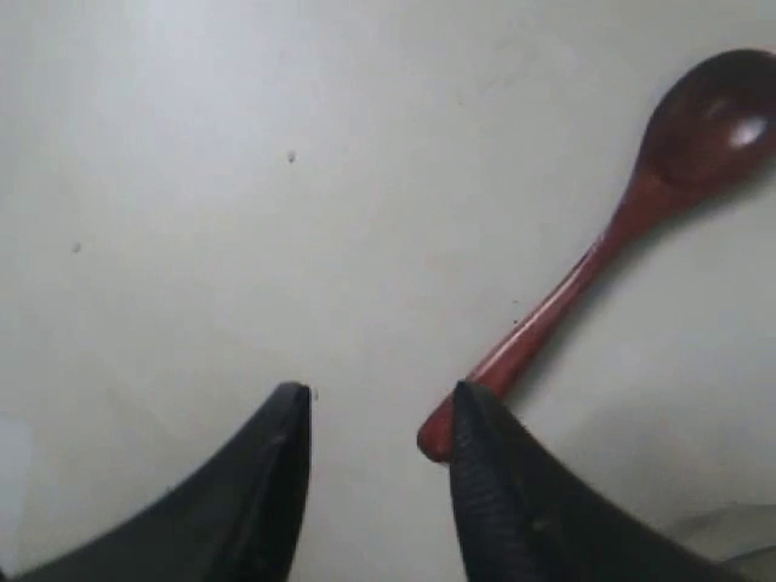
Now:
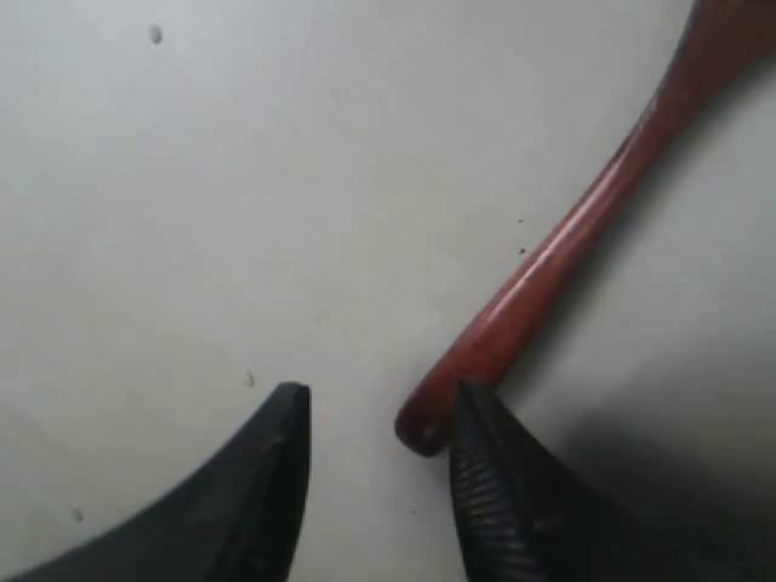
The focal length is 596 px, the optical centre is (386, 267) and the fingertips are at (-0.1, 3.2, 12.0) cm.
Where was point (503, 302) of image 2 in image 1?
[500, 352]
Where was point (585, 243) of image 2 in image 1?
[556, 318]
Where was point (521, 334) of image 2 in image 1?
[511, 374]
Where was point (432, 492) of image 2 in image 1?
[442, 495]
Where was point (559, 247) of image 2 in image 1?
[538, 319]
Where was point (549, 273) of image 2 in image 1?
[531, 336]
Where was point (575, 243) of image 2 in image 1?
[549, 317]
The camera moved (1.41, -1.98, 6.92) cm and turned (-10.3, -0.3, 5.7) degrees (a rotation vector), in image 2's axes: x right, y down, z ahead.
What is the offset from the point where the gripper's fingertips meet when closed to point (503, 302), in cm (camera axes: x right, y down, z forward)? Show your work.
In image 1: (500, 352)
Lens distortion: small
Corrected for the turn = (500, 352) rotated by (10.3, 0.3, -5.7) degrees = (505, 233)
Parallax in y = 233 - 302 = -69 px
Pixels from centre = 233 - 267 = -34 px
Depth = (focal length * move down - pixels from centre * move ahead) / parallax = (596 * (-1.98) - (-34) * 6.92) / (-69) = (-1180.08 - (-235.28)) / (-69) = -944.8 / (-69) = 13.7 cm
Right of the camera = (x - centre x) * depth / focal length = (503 - 386) * 13.7 / 596 = 2.7 cm
Down from the camera = (y - centre y) * depth / focal length = (302 - 267) * 13.7 / 596 = 0.8 cm
From the fingertips = (right, down, depth) - fingertips = (2.7, 0.8, 13.7) - (-0.1, 3.2, 12.0) = (2.8, -2.4, 1.7) cm
Between the fingers? no
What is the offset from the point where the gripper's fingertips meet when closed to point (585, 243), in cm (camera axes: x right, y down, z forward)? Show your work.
In image 1: (556, 318)
Lens distortion: small
Corrected for the turn = (556, 318) rotated by (10.3, 0.3, -5.7) degrees = (559, 193)
Parallax in y = 193 - 243 = -50 px
Pixels from centre = 193 - 267 = -74 px
Depth = (focal length * move down - pixels from centre * move ahead) / parallax = (596 * (-1.98) - (-74) * 6.92) / (-50) = (-1180.08 - (-512.08)) / (-50) = -668 / (-50) = 13.4 cm
Right of the camera = (x - centre x) * depth / focal length = (585 - 386) * 13.4 / 596 = 4.5 cm
Down from the camera = (y - centre y) * depth / focal length = (243 - 267) * 13.4 / 596 = -0.5 cm
From the fingertips = (right, down, depth) - fingertips = (4.5, -0.5, 13.4) - (-0.1, 3.2, 12.0) = (4.6, -3.7, 1.4) cm
Between the fingers? no
